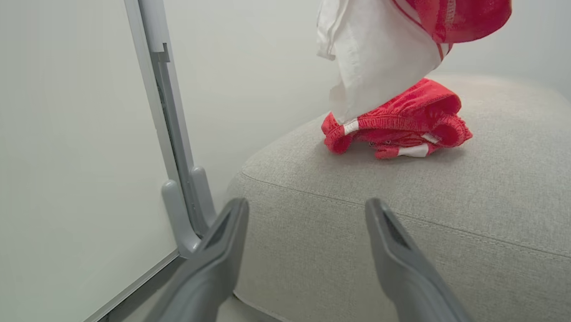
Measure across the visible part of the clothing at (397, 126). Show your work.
Real size ≈ 17.5 cm
Endpoints: (329, 150), (461, 105)
Apparent size = √((461 − 329)² + (150 − 105)²) = 139 px
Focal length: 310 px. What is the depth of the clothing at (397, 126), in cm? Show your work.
Depth = focal length × real size ÷ apparent size = 310 × 17.5 ÷ 139 = 39.0 cm
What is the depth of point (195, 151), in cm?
70.0
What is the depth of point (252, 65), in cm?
81.3
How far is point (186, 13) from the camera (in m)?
0.60
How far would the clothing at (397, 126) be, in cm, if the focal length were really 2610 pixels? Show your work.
Depth = focal length × real size ÷ apparent size = 2610 × 17.5 ÷ 139 = 328.6 cm
